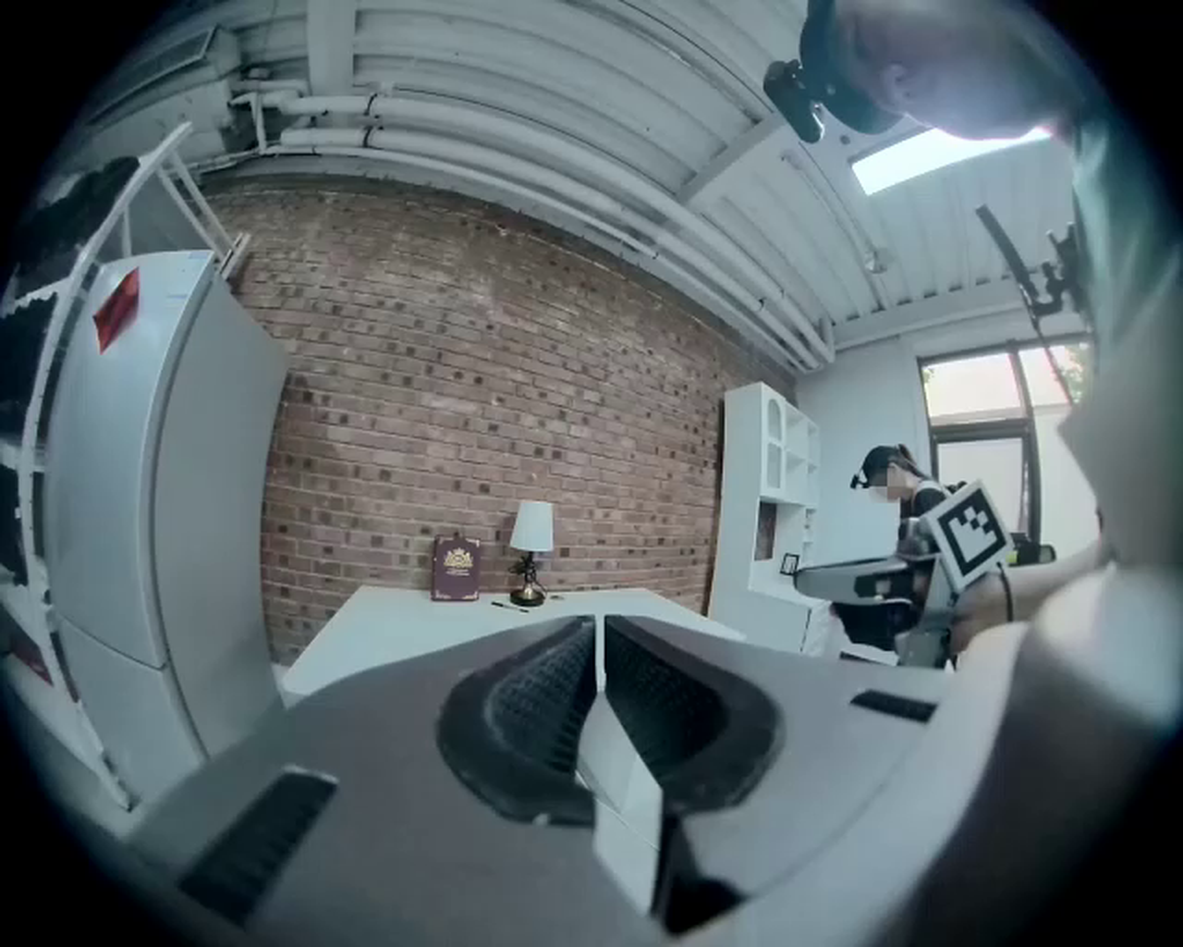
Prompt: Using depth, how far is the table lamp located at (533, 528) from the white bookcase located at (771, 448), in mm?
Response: 1381 millimetres

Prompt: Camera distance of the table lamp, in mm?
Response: About 947 millimetres from the camera.

